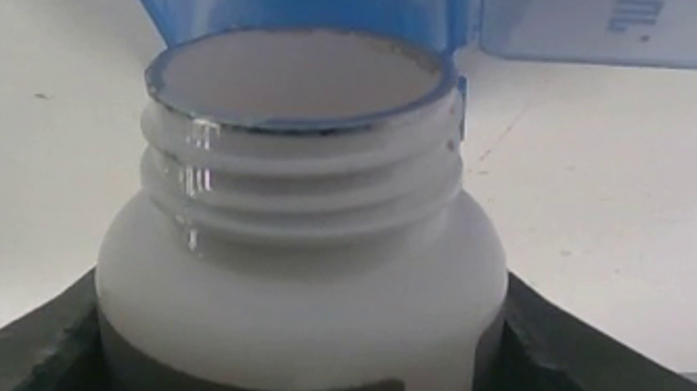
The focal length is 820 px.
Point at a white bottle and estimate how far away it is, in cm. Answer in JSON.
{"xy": [304, 272], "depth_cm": 8.3}
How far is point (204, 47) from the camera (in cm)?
9.7
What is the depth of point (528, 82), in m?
0.16
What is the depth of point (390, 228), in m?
0.08
